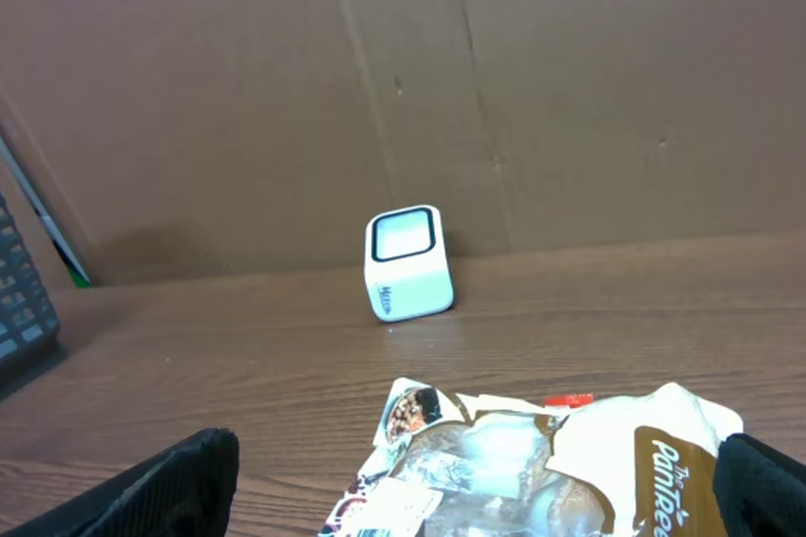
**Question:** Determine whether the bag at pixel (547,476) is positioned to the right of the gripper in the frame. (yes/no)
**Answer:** yes

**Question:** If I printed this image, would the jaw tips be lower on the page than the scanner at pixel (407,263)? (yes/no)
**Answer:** yes

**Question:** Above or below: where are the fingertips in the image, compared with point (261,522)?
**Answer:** above

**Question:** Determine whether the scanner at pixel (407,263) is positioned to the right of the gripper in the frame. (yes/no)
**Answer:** no

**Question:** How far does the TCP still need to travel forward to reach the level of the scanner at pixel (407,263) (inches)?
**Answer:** 16.2in

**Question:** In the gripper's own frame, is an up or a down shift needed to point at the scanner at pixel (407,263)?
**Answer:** down

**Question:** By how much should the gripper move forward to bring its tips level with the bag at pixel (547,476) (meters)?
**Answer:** 0.119m

